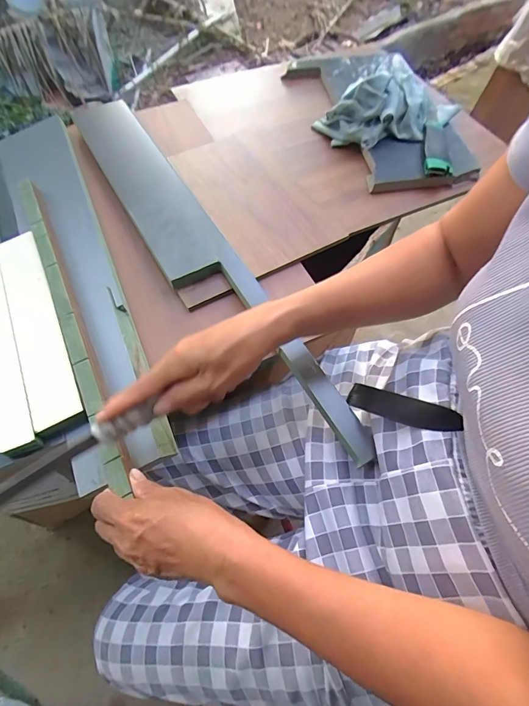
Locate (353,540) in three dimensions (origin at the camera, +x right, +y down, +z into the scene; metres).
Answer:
(0.080, 0.169, 0.342)

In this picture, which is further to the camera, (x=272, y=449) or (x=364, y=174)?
(x=364, y=174)

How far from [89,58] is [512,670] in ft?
9.012

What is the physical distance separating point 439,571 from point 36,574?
0.869 metres

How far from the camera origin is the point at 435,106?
658 mm

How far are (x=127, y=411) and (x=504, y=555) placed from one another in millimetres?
289

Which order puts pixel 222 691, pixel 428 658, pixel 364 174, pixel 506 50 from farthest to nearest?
pixel 506 50 > pixel 364 174 > pixel 222 691 > pixel 428 658

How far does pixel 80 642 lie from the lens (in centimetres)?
73.9

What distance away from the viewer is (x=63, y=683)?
708 millimetres

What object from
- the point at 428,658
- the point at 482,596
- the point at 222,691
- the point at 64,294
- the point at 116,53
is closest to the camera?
the point at 428,658

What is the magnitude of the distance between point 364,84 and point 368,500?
60.6 centimetres

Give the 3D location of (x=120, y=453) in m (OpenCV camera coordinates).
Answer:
(-0.129, 0.090, 0.338)

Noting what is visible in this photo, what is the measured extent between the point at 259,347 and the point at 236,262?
203 millimetres

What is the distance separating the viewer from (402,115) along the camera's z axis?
0.610 meters

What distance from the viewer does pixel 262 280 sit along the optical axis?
481mm

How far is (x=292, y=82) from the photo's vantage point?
2.427ft

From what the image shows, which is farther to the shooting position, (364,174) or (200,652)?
(364,174)

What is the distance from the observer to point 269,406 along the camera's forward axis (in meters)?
0.441

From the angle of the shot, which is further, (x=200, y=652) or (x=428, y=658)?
(x=200, y=652)

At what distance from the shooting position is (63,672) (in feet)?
2.343

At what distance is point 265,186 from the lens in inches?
22.50

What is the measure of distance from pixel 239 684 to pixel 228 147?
685 mm

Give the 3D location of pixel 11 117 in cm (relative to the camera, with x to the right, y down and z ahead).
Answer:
(-99.9, -92.7, 149.2)
